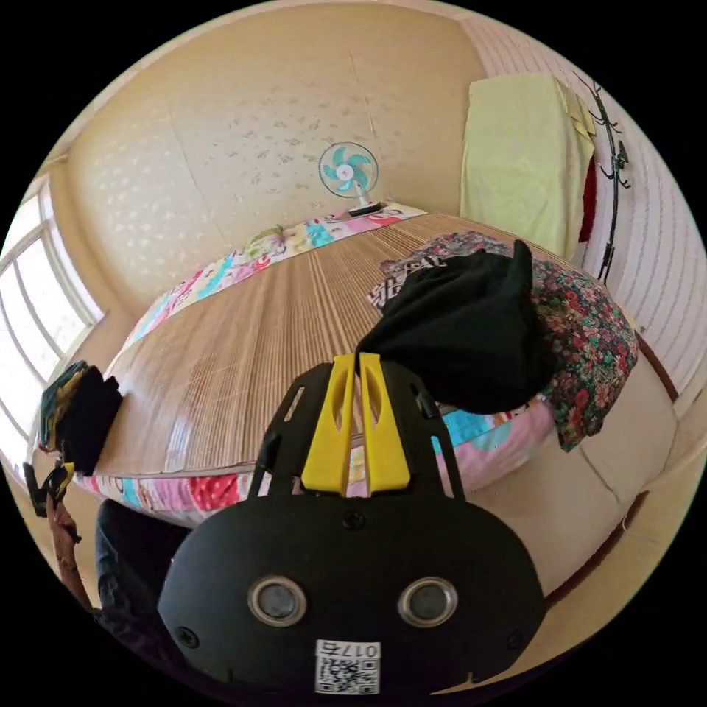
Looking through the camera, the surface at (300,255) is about 92.4 cm away.
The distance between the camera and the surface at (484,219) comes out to 144.5 cm.
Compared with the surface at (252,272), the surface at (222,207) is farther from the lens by 26.4 cm.
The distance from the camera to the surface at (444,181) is 134.7 cm.
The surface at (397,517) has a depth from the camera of 4.5 cm.
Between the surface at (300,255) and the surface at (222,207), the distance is 117.8 cm.
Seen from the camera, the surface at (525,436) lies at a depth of 23.5 cm.
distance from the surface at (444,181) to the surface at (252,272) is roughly 180.3 cm
